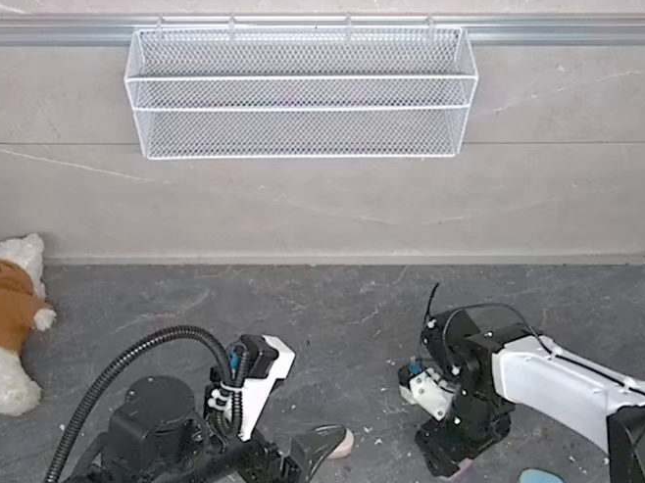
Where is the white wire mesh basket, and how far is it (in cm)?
(430, 73), 94.1 cm
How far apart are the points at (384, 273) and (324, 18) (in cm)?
44.7
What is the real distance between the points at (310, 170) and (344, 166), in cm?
5.4
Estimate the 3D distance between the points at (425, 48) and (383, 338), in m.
0.430
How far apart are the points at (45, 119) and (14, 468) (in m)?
0.508
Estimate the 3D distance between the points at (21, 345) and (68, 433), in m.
0.589
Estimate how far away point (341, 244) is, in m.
1.244
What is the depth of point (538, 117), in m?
1.056
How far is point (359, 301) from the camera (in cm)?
118.0
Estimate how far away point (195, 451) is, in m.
0.633
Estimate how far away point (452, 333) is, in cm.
83.2
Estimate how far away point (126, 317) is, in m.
1.157
